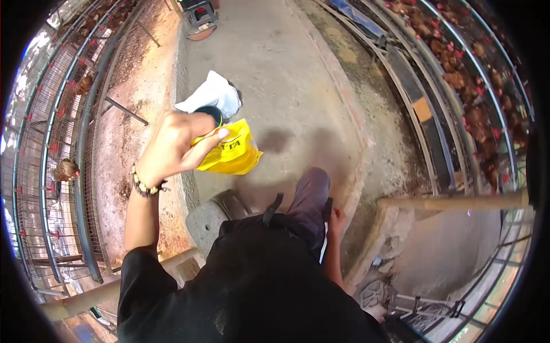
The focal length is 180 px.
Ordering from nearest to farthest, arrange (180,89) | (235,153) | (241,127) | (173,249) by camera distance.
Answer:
(241,127) < (235,153) < (173,249) < (180,89)

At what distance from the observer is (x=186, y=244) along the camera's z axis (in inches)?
53.53

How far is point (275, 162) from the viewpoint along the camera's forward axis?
144.0cm

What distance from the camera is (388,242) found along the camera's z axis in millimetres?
1157

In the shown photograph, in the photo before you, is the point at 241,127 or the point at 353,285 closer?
the point at 241,127

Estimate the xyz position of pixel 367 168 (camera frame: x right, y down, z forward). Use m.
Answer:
(0.754, 0.020, 1.212)

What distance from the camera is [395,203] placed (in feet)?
4.054

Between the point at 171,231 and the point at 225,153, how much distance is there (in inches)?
61.56

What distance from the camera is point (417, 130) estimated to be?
1.050 meters

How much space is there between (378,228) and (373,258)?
271mm

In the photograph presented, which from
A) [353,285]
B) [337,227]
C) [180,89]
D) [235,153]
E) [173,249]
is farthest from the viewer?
[180,89]

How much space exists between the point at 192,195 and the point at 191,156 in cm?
128.5

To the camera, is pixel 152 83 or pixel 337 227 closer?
pixel 337 227

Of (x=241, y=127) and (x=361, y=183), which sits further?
(x=361, y=183)

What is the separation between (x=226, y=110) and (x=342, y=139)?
1008 millimetres

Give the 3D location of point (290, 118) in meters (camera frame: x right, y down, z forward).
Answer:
(0.179, -0.413, 1.473)

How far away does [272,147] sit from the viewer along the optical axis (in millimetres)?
1445

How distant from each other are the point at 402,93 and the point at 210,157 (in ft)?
5.212

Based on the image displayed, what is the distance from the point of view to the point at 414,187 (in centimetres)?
122.9

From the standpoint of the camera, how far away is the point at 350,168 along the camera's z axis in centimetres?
140.0

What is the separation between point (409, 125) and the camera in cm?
132.6

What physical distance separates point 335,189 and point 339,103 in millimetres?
775

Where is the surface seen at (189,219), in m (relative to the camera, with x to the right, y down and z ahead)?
(-0.490, 0.324, 0.963)
